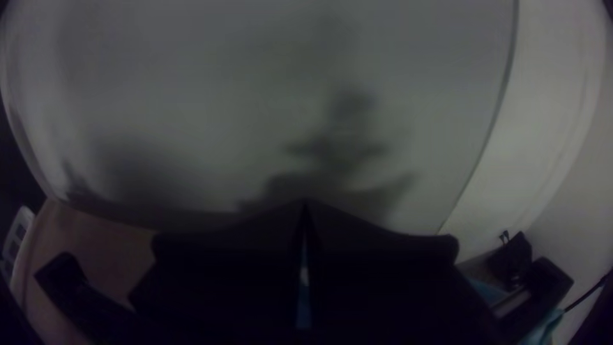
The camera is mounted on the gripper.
nearer item, the surface at x=430, y=177 vs the surface at x=477, y=29	surface at x=477, y=29
deeper of the surface at x=239, y=199 and the surface at x=275, y=105	surface at x=239, y=199
the surface at x=227, y=184 distance from lens (cm)	44.4
Distance (the surface at x=430, y=177, the surface at x=227, y=184) (cm)	45.2
